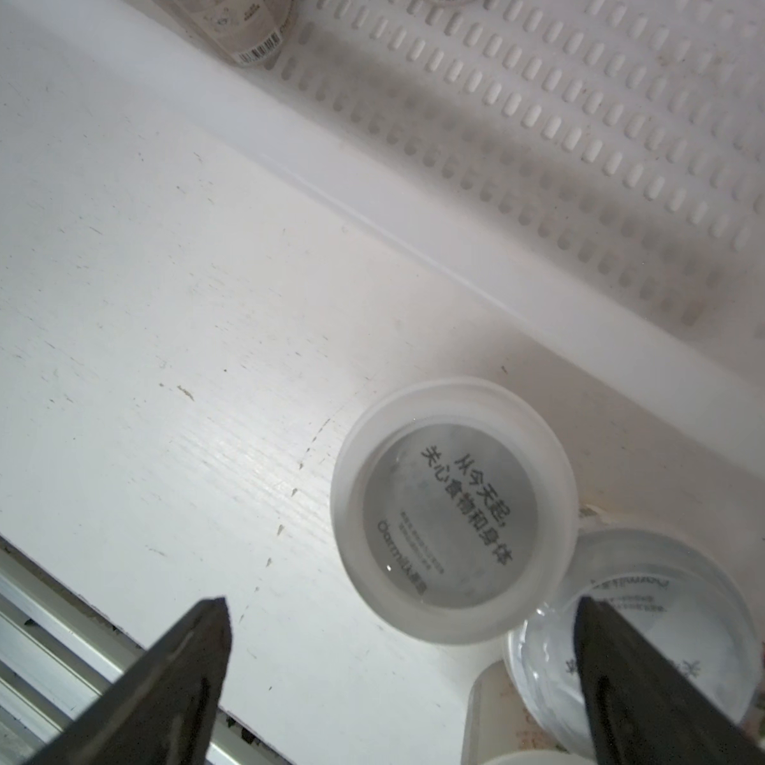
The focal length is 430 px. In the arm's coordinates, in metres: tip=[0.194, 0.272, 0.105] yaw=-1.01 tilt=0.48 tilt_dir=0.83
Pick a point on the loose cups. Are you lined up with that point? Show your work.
Loose cups: at (452, 511)
Where the gripper would land: (408, 567)
Gap right in the picture ~ 0.012 m
Gap up in the picture ~ 0.015 m
Picture right, in the arm's axes = (cos(yaw), sin(yaw)) = (cos(-1.01), sin(-1.01)) = (0.532, -0.847)
Picture up, in the arm's axes = (-sin(yaw), cos(yaw)) = (0.847, 0.532)
Move = gap right * picture right + gap up * picture up = 0.012 * (0.532, -0.847) + 0.015 * (0.847, 0.532) = (0.019, -0.002) m
Target = tip + move = (0.194, 0.272) + (0.019, -0.002) = (0.213, 0.270) m
Distance to move = sqrt(0.019**2 + (-0.002)**2) = 0.019 m
Lined up (within 0.02 m)? 0.019 < 0.02, so yes
